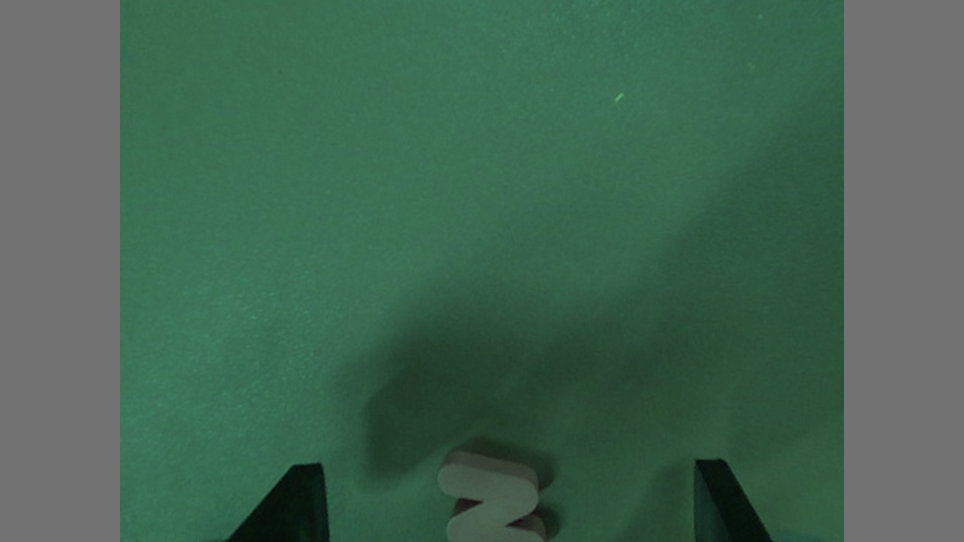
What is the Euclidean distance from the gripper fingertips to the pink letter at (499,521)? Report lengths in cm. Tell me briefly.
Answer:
Around 1.3 centimetres to the pink letter at (499,521).
